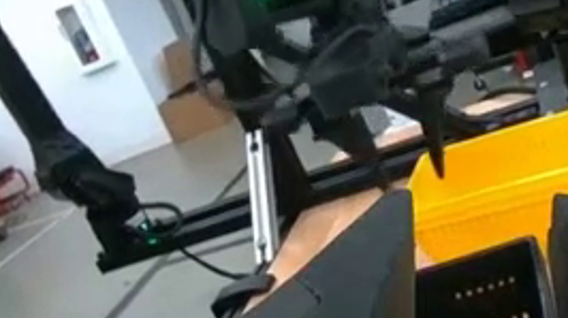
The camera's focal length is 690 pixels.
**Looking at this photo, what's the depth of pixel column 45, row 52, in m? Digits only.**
5.37

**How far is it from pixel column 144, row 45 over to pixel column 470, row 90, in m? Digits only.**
4.77

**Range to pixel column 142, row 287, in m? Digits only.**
3.34

